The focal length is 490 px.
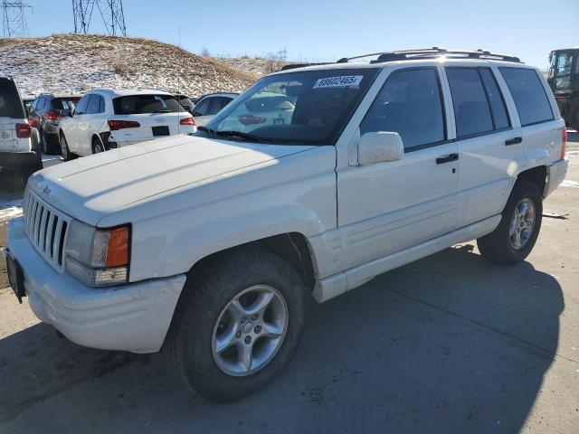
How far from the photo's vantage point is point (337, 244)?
2943 millimetres

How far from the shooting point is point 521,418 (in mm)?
2586

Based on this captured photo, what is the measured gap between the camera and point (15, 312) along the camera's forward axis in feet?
12.5

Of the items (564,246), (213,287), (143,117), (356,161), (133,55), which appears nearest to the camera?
(213,287)

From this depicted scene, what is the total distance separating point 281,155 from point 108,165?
1104 millimetres

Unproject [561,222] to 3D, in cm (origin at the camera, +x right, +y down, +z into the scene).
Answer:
(348, 8, 622)

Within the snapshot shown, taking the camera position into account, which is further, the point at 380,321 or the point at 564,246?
the point at 564,246

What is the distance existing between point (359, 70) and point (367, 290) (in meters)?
1.85

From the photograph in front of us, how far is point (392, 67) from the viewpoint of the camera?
10.9 feet

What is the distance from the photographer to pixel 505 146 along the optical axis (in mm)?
4059

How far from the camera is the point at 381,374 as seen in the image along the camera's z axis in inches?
117

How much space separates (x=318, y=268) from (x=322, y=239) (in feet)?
0.62

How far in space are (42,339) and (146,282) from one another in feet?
5.35

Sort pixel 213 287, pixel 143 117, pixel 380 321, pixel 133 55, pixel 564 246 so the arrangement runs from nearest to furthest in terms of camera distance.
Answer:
pixel 213 287 < pixel 380 321 < pixel 564 246 < pixel 143 117 < pixel 133 55

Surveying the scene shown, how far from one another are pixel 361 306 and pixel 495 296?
3.76 ft

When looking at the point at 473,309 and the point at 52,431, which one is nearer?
the point at 52,431

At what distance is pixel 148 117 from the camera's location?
8.96 meters

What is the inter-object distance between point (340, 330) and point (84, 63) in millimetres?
34210

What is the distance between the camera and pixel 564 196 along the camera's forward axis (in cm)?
762

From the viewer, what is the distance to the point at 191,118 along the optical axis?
957 centimetres

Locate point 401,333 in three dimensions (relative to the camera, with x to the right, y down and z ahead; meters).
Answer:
(0.80, 0.83, 3.46)

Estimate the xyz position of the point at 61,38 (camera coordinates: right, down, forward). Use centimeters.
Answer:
(-1692, -1328, 3616)

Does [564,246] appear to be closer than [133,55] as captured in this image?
Yes
